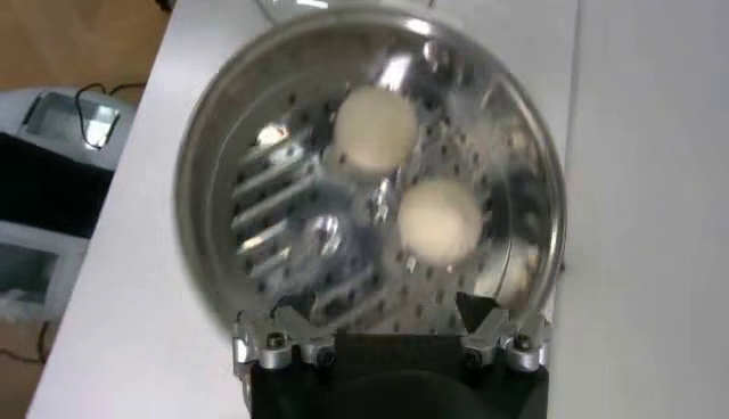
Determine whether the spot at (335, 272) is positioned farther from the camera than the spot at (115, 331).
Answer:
No
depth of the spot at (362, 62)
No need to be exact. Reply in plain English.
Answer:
I'd estimate 14 in.
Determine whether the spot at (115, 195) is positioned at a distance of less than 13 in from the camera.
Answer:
No
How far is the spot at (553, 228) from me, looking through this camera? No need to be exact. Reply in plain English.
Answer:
Approximately 11 in.
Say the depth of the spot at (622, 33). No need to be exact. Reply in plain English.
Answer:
Somewhere near 24 in.
